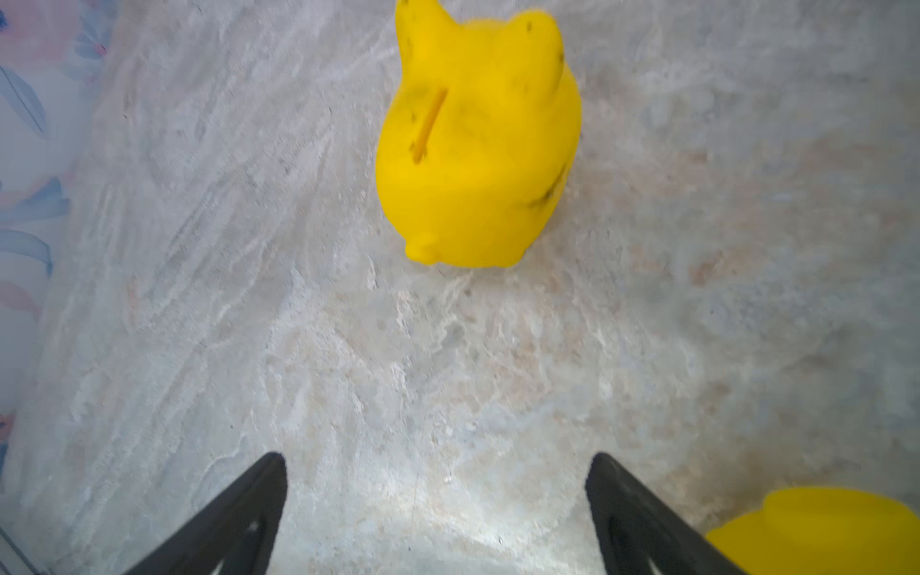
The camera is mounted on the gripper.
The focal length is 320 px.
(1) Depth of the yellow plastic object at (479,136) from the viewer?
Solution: Roughly 13.4 cm from the viewpoint.
